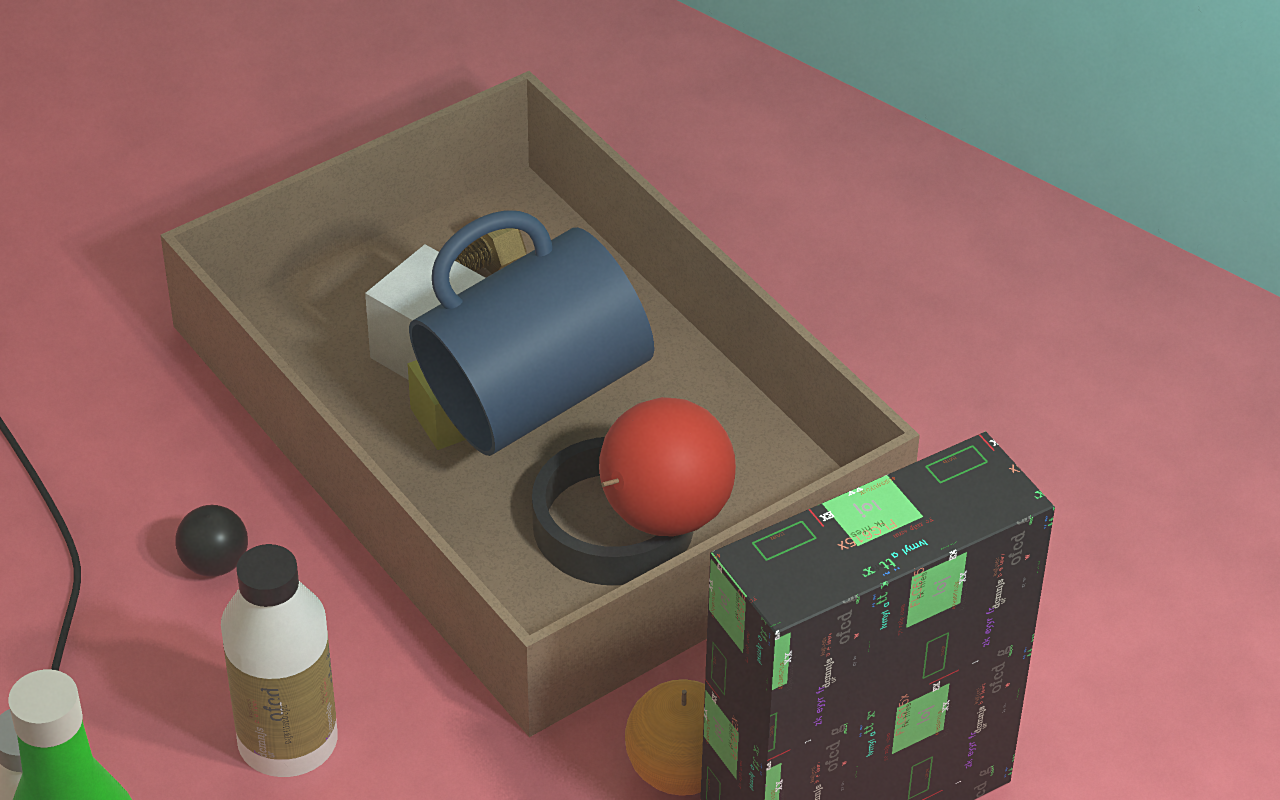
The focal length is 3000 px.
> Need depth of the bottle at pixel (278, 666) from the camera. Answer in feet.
4.9
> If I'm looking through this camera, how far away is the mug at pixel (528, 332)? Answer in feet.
5.4
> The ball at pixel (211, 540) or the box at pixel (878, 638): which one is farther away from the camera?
ball
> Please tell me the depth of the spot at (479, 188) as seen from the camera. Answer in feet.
6.2
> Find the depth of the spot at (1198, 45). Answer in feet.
5.7
